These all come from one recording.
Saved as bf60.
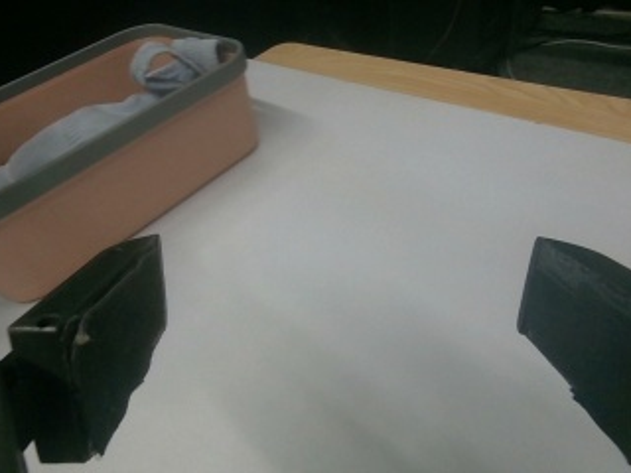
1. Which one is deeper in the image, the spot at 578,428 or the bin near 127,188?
bin near 127,188
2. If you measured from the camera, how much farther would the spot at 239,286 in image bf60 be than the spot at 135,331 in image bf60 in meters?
0.207
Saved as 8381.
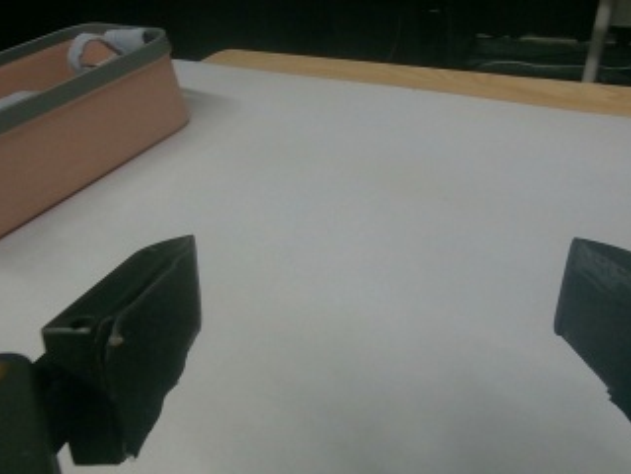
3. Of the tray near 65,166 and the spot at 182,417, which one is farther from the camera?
tray near 65,166
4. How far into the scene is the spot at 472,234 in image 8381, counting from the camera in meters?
0.262
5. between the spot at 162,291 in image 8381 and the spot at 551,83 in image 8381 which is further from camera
spot at 551,83 in image 8381
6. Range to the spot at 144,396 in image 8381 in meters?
0.071
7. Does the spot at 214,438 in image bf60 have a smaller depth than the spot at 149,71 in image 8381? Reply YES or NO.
YES.
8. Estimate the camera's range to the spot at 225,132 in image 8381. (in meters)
0.428
